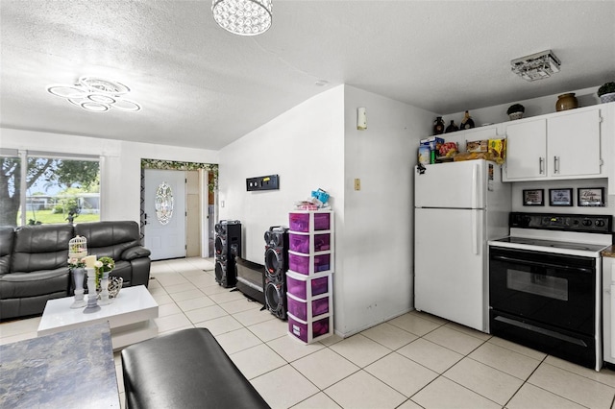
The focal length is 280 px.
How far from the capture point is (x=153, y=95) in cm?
309

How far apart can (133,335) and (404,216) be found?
3.11 m

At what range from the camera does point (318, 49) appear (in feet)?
7.12

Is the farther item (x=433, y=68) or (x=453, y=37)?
(x=433, y=68)

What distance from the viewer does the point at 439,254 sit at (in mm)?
3199

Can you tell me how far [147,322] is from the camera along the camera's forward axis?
285 centimetres

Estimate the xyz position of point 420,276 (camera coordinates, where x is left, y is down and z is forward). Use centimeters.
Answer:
(-135, 86, 339)

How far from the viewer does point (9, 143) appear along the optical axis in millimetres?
4387

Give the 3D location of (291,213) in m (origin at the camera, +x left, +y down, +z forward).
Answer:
(0.16, 0.09, 2.91)

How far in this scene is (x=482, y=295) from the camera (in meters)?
2.86

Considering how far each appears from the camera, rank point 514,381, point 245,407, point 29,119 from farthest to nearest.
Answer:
point 29,119 > point 514,381 > point 245,407

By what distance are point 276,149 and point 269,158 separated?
23cm

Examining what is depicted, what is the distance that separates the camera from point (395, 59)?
2.32 m

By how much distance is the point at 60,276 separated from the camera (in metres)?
3.51

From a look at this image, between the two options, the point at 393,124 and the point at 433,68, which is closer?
the point at 433,68

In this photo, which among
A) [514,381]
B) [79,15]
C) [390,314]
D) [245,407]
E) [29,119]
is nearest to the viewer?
[245,407]

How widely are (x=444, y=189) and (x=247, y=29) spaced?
8.64ft

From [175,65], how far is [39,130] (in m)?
3.72

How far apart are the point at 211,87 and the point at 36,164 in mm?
3941

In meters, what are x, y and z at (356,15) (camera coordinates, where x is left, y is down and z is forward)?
(-0.30, -1.18, 1.78)

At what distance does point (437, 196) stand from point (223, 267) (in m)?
3.28

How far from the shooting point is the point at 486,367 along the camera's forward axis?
2330mm
